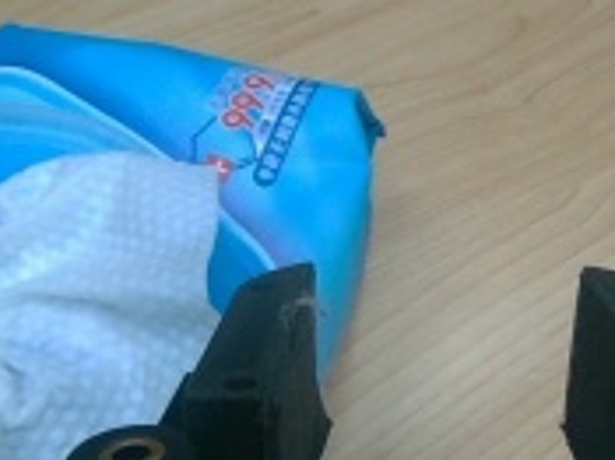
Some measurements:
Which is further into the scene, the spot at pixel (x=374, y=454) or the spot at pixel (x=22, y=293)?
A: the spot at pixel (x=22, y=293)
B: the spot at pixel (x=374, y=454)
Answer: B
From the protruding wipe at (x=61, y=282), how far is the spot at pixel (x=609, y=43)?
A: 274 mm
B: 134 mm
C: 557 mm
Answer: A
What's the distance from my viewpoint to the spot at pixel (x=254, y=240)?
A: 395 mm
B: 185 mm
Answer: B
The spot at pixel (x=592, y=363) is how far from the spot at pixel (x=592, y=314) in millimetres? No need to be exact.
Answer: 6 mm
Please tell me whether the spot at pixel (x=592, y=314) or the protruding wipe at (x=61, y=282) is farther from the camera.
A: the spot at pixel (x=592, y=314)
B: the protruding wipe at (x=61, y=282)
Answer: B
